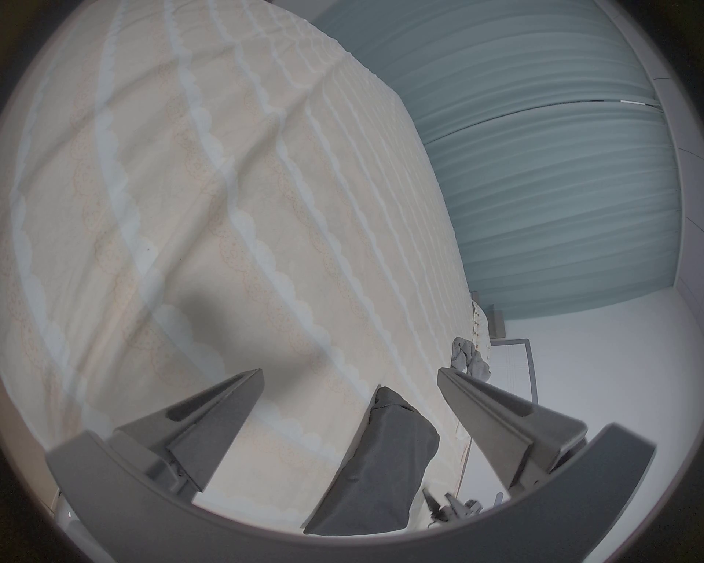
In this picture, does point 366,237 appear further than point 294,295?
Yes

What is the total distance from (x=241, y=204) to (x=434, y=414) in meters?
0.549

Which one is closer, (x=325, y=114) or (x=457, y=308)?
(x=325, y=114)

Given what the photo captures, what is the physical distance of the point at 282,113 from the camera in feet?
0.504

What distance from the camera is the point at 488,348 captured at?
111.0 cm

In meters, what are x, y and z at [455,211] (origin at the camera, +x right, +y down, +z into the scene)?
(0.788, -0.531, 1.282)

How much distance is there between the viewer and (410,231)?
0.395 meters

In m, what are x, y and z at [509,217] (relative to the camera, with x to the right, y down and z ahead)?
(1.151, -0.468, 1.093)

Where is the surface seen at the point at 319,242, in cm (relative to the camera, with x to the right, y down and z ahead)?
(-3.1, -3.8, 18.5)

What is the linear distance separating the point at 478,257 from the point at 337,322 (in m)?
1.601

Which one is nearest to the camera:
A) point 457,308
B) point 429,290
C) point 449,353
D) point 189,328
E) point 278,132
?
point 189,328

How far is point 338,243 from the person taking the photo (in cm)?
20.6

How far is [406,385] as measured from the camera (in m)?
0.282

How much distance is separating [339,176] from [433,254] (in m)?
0.393

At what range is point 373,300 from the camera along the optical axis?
0.241 metres

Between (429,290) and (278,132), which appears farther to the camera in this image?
(429,290)

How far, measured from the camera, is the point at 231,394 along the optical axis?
0.204ft

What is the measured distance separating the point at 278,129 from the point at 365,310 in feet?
0.722

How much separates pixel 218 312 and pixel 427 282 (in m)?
0.422

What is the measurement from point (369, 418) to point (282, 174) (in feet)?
0.922

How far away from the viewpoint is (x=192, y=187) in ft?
0.316

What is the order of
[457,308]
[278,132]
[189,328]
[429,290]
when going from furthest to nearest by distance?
[457,308] > [429,290] > [278,132] > [189,328]

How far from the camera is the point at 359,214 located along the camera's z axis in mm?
246
